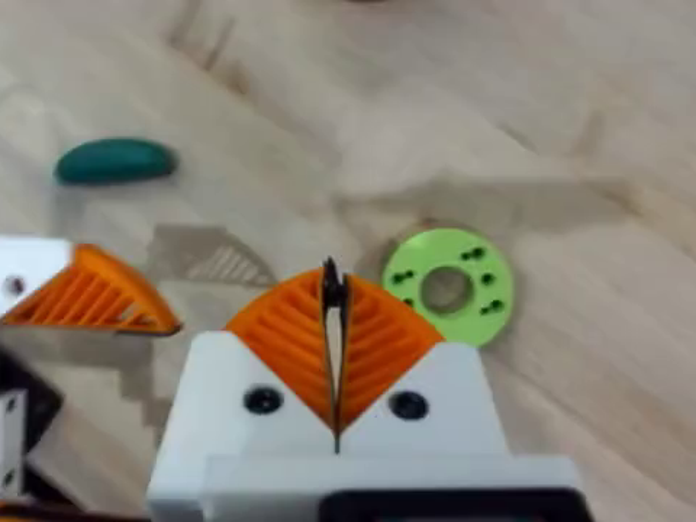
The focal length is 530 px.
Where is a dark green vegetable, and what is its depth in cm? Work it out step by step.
Pixel: (116, 160)
Edges: (56, 166), (175, 155)
Span in the image = sqrt((175 - 56)^2 + (166 - 155)^2) = 120 px
Physical span: about 8.5 cm
Distance = focal length * physical span / span in the image = 530 * 8.5 / 120 = 37.5 cm
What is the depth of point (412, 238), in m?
0.36
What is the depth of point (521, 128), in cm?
36.3
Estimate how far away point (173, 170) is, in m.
0.40
